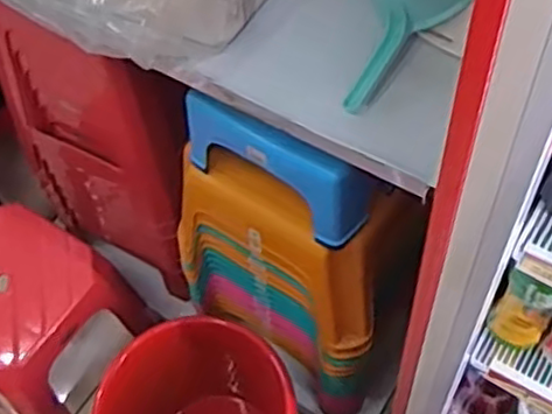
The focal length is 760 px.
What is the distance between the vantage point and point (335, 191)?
96.0 cm

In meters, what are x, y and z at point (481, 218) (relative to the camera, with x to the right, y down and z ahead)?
(0.149, 0.008, 0.552)

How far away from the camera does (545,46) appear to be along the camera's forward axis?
1.295ft

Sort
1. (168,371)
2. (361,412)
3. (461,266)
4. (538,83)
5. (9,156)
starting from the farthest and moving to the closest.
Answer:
(9,156)
(361,412)
(168,371)
(461,266)
(538,83)

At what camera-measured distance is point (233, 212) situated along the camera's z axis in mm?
1164

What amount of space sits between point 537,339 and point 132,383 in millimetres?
698

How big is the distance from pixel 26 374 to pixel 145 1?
2.453 feet

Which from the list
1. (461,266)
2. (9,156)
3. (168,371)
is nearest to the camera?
(461,266)

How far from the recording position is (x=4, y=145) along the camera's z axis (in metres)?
1.69

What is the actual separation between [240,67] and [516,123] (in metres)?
0.49

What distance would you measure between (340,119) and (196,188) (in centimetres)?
34.9

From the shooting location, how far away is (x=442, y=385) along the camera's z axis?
0.83 m

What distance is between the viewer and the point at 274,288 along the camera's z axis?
48.08 inches

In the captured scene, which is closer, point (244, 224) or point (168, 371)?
point (244, 224)

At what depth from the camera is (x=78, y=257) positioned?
52.36 inches

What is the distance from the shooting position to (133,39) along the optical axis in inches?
31.32

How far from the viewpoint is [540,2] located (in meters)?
0.37

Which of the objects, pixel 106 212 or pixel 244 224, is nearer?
pixel 244 224

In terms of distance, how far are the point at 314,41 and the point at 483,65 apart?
0.52 m

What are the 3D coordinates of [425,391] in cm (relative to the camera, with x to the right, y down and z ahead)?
(16.6, 20.5, 85.9)

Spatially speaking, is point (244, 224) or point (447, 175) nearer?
point (447, 175)

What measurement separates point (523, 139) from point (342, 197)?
51.6 cm

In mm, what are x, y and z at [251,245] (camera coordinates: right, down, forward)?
(-37, 58, 1159)
